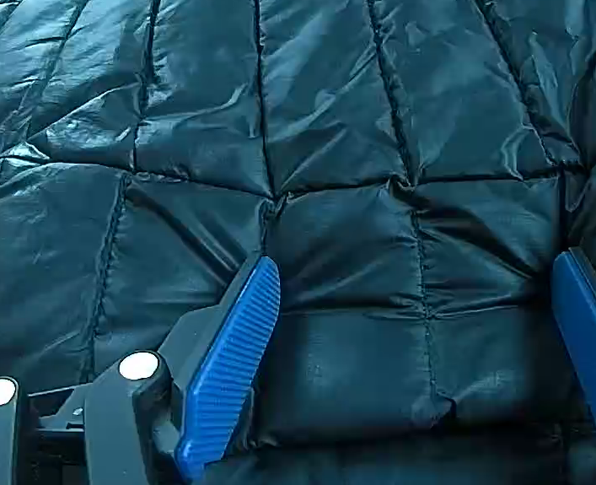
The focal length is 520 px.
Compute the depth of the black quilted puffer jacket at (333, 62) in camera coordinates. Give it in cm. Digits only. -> 14.0
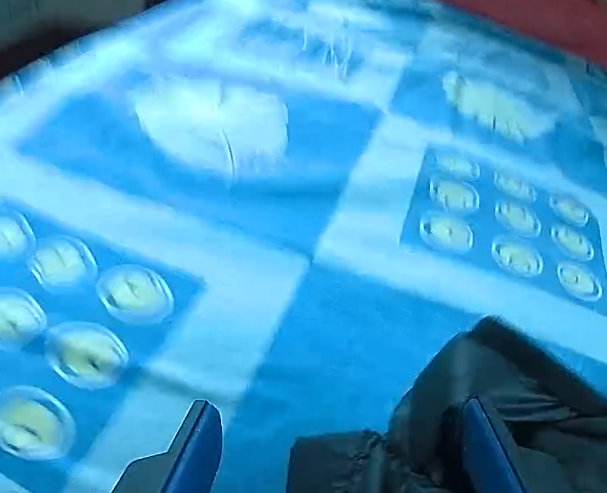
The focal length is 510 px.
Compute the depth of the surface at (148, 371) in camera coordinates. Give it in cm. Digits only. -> 20.9
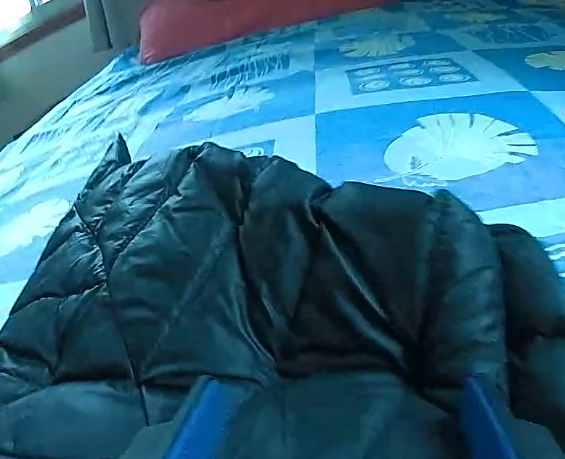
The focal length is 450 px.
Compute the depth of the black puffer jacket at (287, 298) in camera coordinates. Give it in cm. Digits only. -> 15.3
